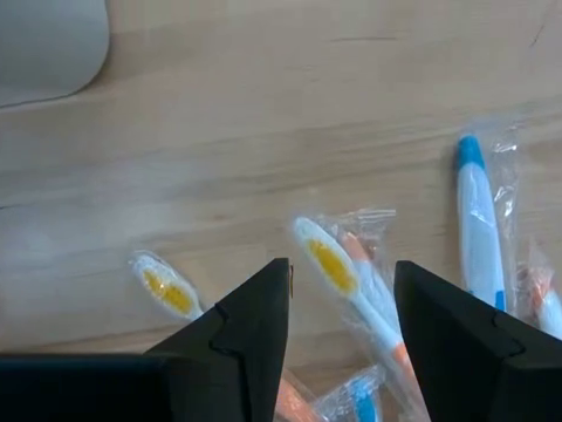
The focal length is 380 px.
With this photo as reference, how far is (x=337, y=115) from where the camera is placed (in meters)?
0.14

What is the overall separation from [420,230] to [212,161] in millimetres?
87

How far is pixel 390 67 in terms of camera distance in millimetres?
140

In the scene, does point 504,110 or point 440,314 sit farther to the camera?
point 504,110

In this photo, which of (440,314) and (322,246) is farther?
(322,246)

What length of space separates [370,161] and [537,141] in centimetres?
6.5

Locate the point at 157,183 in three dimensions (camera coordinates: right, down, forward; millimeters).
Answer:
(-49, -11, 154)

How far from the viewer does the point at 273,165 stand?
0.491ft

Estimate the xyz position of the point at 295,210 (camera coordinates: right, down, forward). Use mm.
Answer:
(6, 0, 152)

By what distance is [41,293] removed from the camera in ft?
0.54

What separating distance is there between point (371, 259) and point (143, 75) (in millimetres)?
114

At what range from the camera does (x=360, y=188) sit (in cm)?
14.9

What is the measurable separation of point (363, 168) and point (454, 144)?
0.04 metres

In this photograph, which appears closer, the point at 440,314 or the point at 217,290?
the point at 440,314

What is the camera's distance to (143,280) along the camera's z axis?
159mm

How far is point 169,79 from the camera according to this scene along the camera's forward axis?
147 mm

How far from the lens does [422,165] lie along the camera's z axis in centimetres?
14.5

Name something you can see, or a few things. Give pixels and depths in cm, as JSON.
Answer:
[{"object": "orange-and-yellow toothbrush", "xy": [326, 260], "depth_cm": 15.3}]
